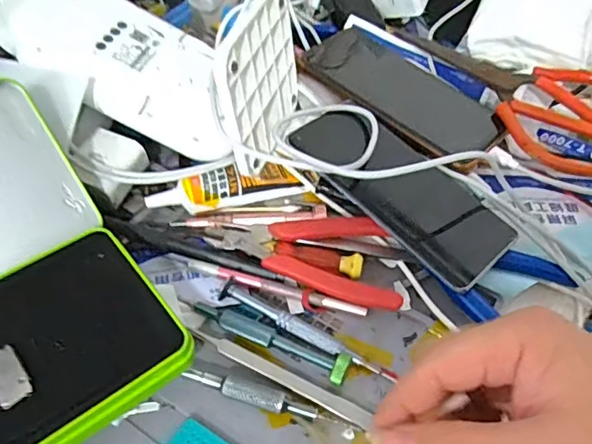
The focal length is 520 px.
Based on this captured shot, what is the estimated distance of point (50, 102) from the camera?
1.102 feet

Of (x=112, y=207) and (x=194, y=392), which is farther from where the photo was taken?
(x=112, y=207)

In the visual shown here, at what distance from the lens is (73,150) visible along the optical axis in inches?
13.98

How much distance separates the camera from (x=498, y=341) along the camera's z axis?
0.20 metres

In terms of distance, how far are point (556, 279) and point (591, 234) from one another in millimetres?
66

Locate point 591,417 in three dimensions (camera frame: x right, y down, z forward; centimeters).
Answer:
(10.4, 6.8, 17.8)

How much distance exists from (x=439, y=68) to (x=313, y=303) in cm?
25.5

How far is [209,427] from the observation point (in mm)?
275

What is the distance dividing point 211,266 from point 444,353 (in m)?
0.17

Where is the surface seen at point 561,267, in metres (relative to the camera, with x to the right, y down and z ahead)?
(0.176, 0.030, 0.343)

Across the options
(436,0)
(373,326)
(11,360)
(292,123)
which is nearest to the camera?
(11,360)

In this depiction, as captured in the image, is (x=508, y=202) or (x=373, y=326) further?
(x=508, y=202)

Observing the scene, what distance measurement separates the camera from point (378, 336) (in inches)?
12.50

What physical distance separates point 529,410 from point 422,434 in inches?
1.65

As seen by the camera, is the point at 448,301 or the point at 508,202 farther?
the point at 508,202

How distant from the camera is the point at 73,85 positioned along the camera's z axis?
0.34 metres

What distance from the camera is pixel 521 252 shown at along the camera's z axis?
35.0 cm

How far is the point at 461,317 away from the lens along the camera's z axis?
0.32 metres

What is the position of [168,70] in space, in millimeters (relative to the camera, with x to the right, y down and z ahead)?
(-89, -104, 370)

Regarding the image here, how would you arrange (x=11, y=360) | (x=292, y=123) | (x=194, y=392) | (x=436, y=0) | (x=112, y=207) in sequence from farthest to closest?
(x=436, y=0) → (x=292, y=123) → (x=112, y=207) → (x=194, y=392) → (x=11, y=360)

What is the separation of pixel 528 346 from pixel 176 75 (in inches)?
11.23

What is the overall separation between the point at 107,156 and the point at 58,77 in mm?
56

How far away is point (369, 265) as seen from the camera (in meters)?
0.35
